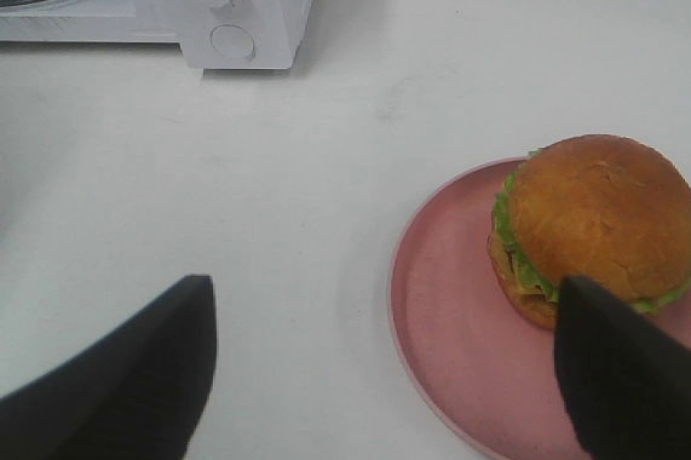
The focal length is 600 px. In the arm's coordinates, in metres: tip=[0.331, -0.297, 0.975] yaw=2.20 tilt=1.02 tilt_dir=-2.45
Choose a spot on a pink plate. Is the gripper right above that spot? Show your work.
Pink plate: at (477, 361)
Going straight down, the gripper lands: below the image
Gap right in the image ≈ 0.035 m
Gap up in the image ≈ 0.071 m
Image right, in the arm's axes = (cos(yaw), sin(yaw)) = (cos(2.20), sin(2.20)) = (-0.589, 0.808)
Image up, in the arm's axes = (-sin(yaw), cos(yaw)) = (-0.808, -0.589)
Move = gap right × image right + gap up × image up = 0.035 × (-0.589, 0.808) + 0.071 × (-0.808, -0.589) = (-0.078, -0.014) m
Target = tip + move = (0.331, -0.297) + (-0.078, -0.014) = (0.253, -0.311) m
Distance to move = √((-0.078)² + (-0.014)²) = 0.079 m
Lined up (within 0.02 m)? 0.079 ≥ 0.02, so no
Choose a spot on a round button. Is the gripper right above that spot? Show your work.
Round button: at (232, 42)
Going straight down, the gripper lands: below the image
Gap right in the image ≈ -0.143 m
Gap up in the image ≈ 0.339 m
Image right, in the arm's axes = (cos(yaw), sin(yaw)) = (cos(2.20), sin(2.20)) = (-0.589, 0.808)
Image up, in the arm's axes = (-sin(yaw), cos(yaw)) = (-0.808, -0.589)
Move = gap right × image right + gap up × image up = -0.143 × (-0.589, 0.808) + 0.339 × (-0.808, -0.589) = (-0.190, -0.315) m
Target = tip + move = (0.331, -0.297) + (-0.190, -0.315) = (0.141, -0.612) m
Distance to move = √((-0.190)² + (-0.315)²) = 0.368 m
Lined up (within 0.02 m)? 0.368 ≥ 0.02, so no
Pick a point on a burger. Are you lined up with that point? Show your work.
Burger: at (598, 207)
Going straight down, the gripper lands: below the image
Gap right in the image ≈ 0.098 m
Gap up in the image ≈ 0.117 m
Image right, in the arm's axes = (cos(yaw), sin(yaw)) = (cos(2.20), sin(2.20)) = (-0.589, 0.808)
Image up, in the arm's axes = (-sin(yaw), cos(yaw)) = (-0.808, -0.589)
Move = gap right × image right + gap up × image up = 0.098 × (-0.589, 0.808) + 0.117 × (-0.808, -0.589) = (-0.152, 0.010) m
Target = tip + move = (0.331, -0.297) + (-0.152, 0.010) = (0.179, -0.287) m
Distance to move = √((-0.152)² + 0.010²) = 0.152 m
Lined up (within 0.02 m)? 0.152 ≥ 0.02, so no
